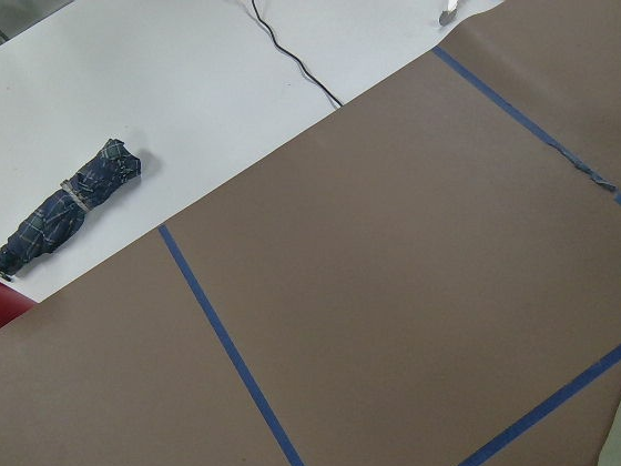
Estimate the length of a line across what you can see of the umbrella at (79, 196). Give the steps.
Actual size: about 24.6 cm
Edges: (0, 270), (128, 152)
Size in the image = sqrt((128 - 0)^2 + (270 - 152)^2) = 174 px
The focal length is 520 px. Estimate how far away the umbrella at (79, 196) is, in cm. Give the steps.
Distance = focal length * actual size / size in the image = 520 * 24.6 / 174 = 73.5 cm
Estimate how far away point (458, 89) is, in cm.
60.8
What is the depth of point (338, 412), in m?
0.476
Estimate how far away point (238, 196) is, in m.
0.603
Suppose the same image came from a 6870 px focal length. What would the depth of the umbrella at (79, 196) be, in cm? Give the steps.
Distance = focal length * actual size / size in the image = 6870 * 24.6 / 174 = 971.3 cm
